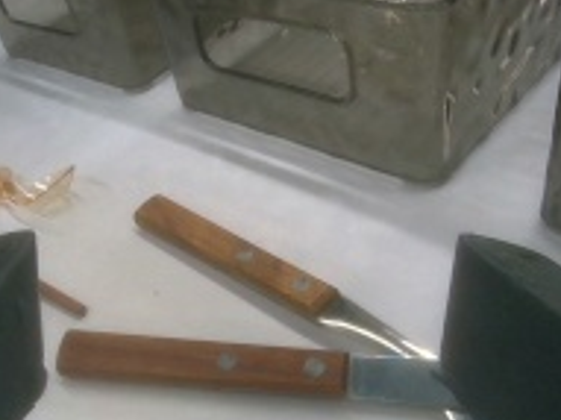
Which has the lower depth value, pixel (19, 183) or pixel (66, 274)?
Pixel (66, 274).
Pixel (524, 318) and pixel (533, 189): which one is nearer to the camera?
Pixel (524, 318).
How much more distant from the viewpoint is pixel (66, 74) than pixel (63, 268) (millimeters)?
135 mm.
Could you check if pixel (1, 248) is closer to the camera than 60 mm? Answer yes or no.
No.
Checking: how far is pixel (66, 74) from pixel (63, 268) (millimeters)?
181 mm.
